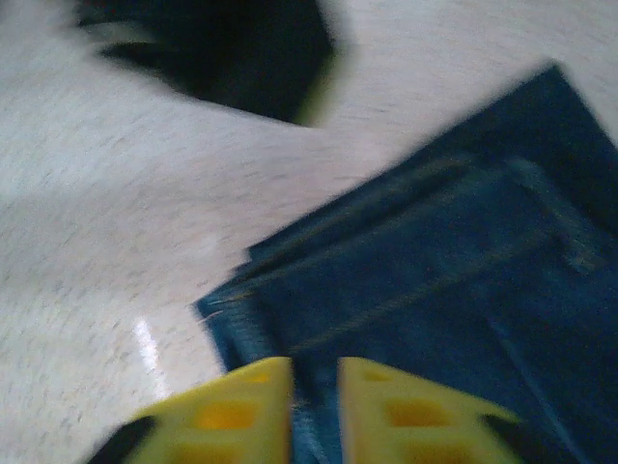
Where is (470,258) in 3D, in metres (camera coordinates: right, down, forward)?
(0.077, 0.011, 0.181)

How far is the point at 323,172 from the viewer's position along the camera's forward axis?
256 mm

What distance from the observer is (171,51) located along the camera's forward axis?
0.110 metres

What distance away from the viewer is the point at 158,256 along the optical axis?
25.3 centimetres

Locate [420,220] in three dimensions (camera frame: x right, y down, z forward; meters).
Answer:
(0.055, -0.007, 0.187)

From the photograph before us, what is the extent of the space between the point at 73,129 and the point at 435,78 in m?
0.266

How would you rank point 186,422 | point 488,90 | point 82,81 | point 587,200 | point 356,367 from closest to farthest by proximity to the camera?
point 186,422 → point 356,367 → point 587,200 → point 488,90 → point 82,81

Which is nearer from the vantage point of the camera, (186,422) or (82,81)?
(186,422)

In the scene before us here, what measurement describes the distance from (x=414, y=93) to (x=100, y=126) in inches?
9.01

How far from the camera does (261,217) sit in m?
0.253

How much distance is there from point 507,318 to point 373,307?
64mm

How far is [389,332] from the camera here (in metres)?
0.183

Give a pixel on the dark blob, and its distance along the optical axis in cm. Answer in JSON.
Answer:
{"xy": [241, 58], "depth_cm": 12.0}

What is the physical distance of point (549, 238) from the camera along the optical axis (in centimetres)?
18.0

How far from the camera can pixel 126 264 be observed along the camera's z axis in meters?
0.254

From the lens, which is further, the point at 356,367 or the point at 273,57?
the point at 273,57

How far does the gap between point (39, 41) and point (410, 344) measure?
0.356 meters

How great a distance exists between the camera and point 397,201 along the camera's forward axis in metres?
0.206
